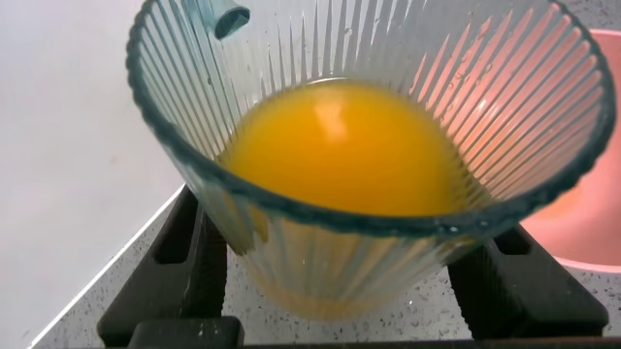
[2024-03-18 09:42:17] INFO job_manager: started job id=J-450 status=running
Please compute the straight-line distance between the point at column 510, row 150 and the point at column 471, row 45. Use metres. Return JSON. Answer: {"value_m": 0.035}
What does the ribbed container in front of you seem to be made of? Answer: It seems to be made of clear plastic or glass.
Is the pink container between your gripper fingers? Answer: No, the pink container is off to the right, behind the clear ribbed one.
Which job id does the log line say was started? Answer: Job id J-450
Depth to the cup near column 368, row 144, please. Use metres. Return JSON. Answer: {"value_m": 0.113}
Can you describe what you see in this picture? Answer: I see a clear ribbed container with a dark greenish rim and something orange-yellow in it, held up close between black gripper fingers, with a pink container on a speckled grey surface behind it.
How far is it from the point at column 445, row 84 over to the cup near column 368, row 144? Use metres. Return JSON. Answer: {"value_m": 0.032}
